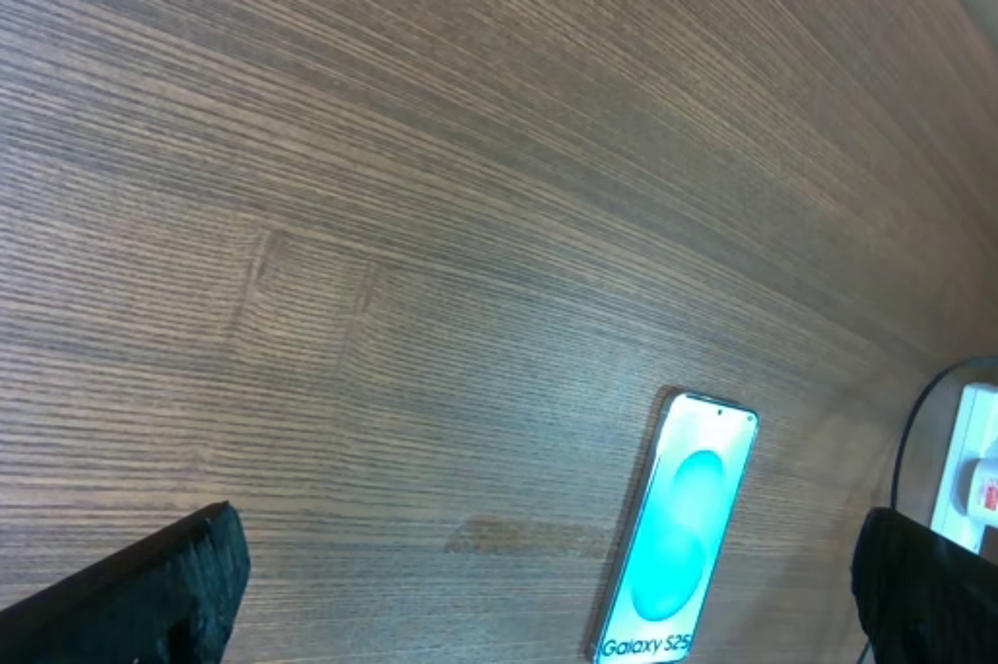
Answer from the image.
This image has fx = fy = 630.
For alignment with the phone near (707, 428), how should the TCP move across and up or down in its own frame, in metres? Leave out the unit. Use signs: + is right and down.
(0.076, 0.121)
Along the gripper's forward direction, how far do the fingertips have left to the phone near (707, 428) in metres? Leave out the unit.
0.195
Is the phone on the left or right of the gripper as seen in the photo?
right
